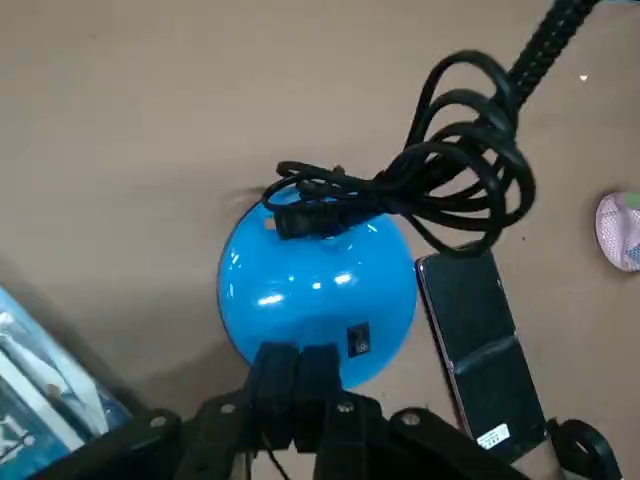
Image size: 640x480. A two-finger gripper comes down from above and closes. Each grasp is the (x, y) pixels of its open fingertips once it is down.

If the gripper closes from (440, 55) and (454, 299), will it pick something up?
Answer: Yes

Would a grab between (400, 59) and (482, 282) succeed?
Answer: Yes

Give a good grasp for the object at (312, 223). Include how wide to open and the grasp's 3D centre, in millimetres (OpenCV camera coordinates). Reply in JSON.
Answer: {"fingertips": [[403, 220], [468, 112]], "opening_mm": 52, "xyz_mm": [38, -27, 129]}

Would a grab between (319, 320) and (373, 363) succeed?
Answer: No

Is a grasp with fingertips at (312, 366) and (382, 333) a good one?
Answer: Yes

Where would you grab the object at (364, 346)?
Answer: [[317, 347], [373, 329]]

